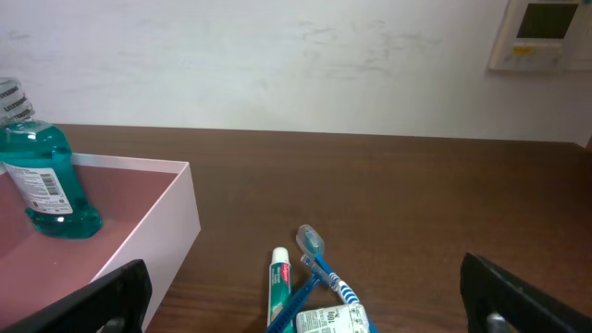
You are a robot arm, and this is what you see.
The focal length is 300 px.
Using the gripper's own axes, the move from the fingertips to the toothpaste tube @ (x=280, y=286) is 1.2 centimetres left, 13.7 centimetres down and 12.6 centimetres forward.
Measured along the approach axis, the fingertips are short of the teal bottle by 18.4 centimetres.
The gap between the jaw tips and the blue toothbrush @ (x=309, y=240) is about 23.1 centimetres.
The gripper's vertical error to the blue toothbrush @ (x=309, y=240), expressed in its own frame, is 13.5 centimetres down.
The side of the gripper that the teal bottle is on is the left.
